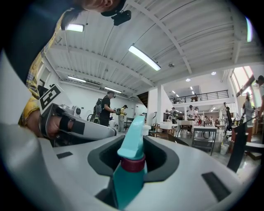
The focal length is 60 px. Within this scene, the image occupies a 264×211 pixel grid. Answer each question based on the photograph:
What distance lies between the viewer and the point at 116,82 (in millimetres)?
3583

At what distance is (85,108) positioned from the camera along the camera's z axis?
12.223 ft

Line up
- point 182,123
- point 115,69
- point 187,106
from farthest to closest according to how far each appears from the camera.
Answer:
point 187,106
point 115,69
point 182,123

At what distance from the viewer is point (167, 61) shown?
167.1 centimetres

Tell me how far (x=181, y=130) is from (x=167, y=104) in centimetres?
261.6

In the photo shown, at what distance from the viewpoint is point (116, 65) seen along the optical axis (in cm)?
204.7

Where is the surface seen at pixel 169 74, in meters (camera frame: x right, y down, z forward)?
(1.579, -1.323, 2.304)

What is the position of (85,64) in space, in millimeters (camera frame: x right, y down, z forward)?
(-2123, -1801, 2068)

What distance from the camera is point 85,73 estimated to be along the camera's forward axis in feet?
8.67

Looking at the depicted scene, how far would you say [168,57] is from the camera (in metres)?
1.52

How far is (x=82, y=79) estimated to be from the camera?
320.6 centimetres

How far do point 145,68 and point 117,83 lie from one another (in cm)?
209.8

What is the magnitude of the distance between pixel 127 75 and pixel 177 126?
3.08 meters

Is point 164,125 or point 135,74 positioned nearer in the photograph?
point 164,125

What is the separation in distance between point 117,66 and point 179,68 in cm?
235.3

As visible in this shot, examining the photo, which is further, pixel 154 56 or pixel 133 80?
pixel 133 80

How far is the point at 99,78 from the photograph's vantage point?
317.5cm
